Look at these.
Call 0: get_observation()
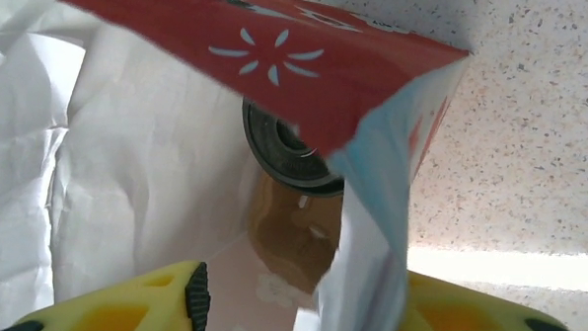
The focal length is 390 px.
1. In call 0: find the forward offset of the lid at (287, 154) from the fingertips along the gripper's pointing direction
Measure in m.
around 0.115 metres
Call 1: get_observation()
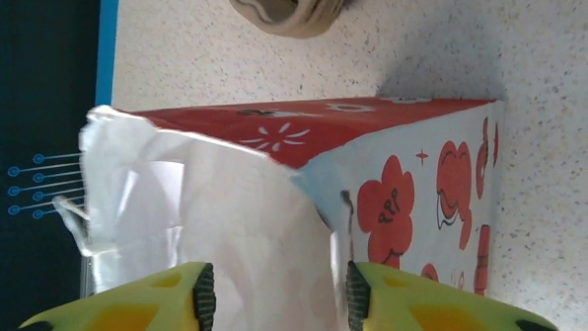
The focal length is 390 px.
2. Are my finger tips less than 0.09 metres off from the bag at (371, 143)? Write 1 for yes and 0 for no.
1
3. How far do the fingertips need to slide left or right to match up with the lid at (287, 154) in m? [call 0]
right by 0.006 metres
